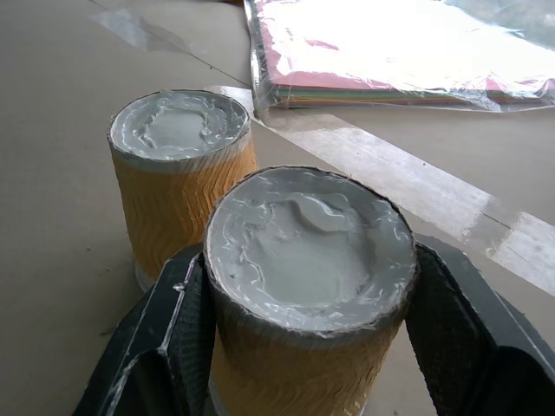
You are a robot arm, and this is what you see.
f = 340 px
### Depth estimate for the point at <373, 28>, please. Reply in plain English.
39.8 centimeters, roughly.

### Where along the depth axis is the point at <208, 68>, counting from the camera? Reply in plain English.
The point at <208, 68> sits about 33.5 centimeters away.

### Out of the point at <321, 43> and the point at <525, 295>, which one is the farther away? Reply in plain English.
The point at <321, 43> is farther.

### Depth reading at the point at <356, 211>? Reply in plain English.
9.1 centimeters from the camera.

